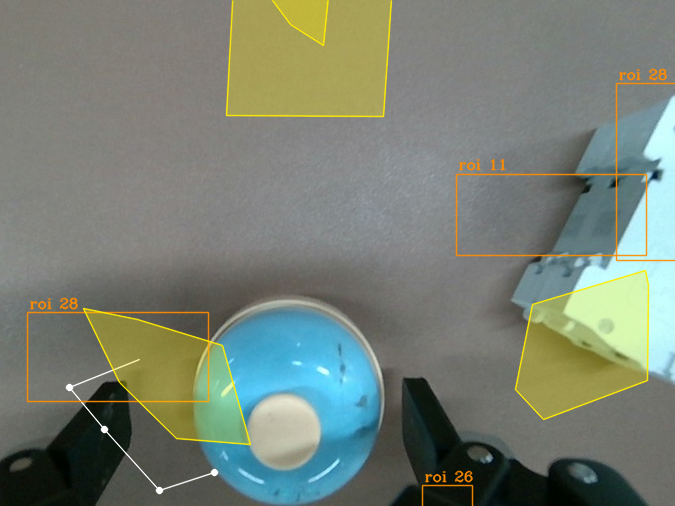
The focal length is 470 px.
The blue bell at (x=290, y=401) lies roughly 1.5 inches from the fingertips.
